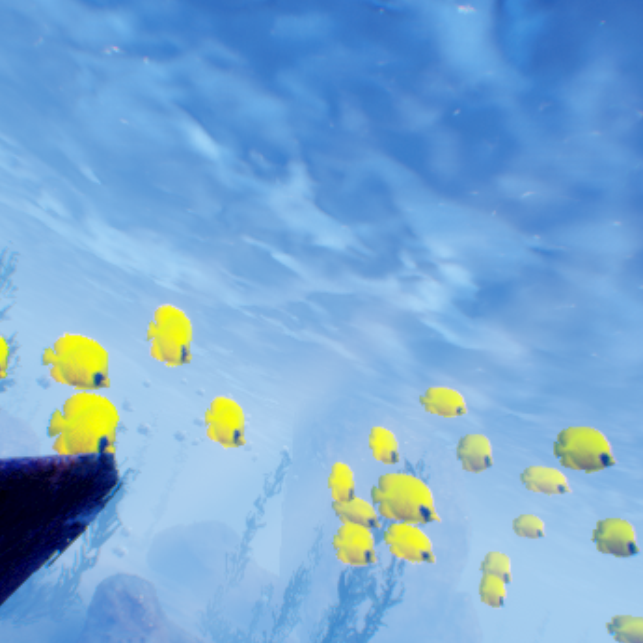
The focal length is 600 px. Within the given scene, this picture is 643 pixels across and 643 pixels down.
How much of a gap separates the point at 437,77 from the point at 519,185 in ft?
9.52

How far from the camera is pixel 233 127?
15.4 m

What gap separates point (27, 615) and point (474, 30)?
1495 cm

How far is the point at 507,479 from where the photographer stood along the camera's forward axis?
1339 inches

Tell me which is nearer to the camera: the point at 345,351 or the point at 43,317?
the point at 345,351

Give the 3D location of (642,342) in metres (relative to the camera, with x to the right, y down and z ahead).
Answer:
(8.30, 0.70, 16.14)

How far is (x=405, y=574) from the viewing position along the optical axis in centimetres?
2939

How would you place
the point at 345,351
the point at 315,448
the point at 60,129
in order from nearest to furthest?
the point at 60,129, the point at 345,351, the point at 315,448

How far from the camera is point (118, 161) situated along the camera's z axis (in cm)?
1932

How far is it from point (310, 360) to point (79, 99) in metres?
15.7

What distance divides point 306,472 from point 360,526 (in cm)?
2910

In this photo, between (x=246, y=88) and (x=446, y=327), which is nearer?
(x=246, y=88)

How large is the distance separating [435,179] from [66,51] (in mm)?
9393

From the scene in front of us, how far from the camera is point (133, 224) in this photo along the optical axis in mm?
23317

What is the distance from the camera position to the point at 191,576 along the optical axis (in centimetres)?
2901

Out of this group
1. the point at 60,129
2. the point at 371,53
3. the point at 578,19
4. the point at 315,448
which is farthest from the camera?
the point at 315,448

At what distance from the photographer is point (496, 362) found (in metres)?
20.8

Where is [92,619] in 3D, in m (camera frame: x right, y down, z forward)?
(-5.92, 7.68, 13.95)

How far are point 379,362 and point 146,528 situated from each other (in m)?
24.0

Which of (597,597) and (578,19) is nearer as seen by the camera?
(578,19)

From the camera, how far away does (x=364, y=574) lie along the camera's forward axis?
16928mm

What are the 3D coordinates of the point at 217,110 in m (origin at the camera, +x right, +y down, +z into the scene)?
(-2.52, -4.76, 15.07)

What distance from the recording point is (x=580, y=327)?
54.9 feet
